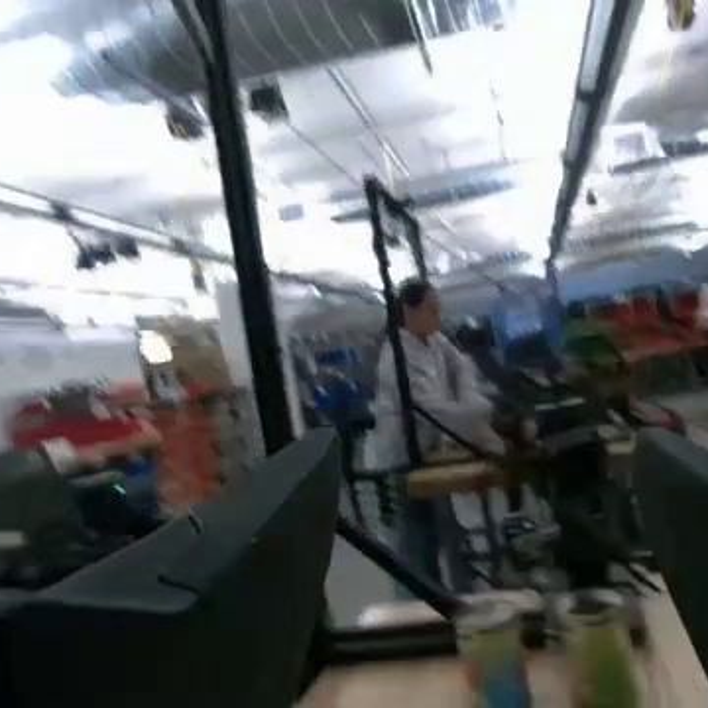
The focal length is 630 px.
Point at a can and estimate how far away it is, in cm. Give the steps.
Pixel: (490, 628)
Edge pixels: (461, 660), (524, 652)
Apparent size = √((524 - 461)² + (660 - 652)²) = 64 px
Physical size ≈ 6.5 cm
Distance = focal length · physical size / apparent size = 630 · 6.5 / 64 = 64.0 cm
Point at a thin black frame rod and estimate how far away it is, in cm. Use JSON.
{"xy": [225, 87], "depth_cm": 82.5}
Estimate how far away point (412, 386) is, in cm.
233.0
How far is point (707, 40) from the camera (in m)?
3.945
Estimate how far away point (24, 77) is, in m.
2.946
